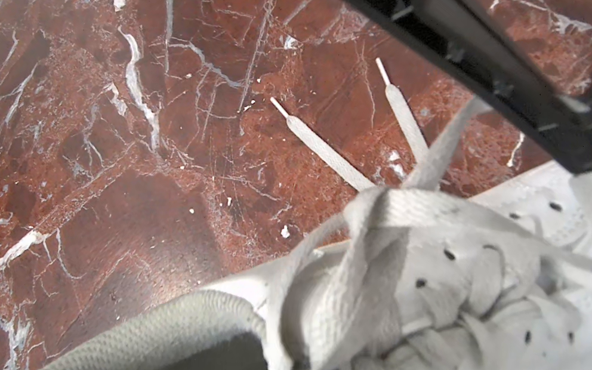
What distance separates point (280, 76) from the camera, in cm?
26.9 centimeters.
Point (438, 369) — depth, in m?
0.105 meters.
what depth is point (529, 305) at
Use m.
0.113 meters.
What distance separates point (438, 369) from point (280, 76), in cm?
20.4 centimeters.
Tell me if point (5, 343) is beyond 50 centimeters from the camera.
No.
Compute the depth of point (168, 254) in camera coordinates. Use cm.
25.4 centimeters.
